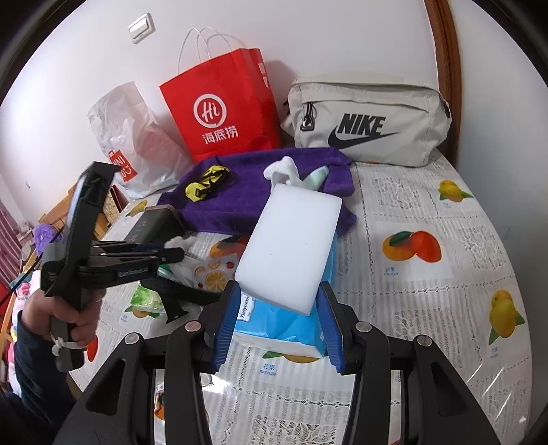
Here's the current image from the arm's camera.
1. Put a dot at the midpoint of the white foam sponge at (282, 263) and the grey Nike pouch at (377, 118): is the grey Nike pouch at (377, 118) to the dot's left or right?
right
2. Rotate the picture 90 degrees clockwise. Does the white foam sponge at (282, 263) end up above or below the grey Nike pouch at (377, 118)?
above
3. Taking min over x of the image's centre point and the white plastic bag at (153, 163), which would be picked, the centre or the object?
the object
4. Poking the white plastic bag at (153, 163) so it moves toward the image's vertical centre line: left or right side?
left
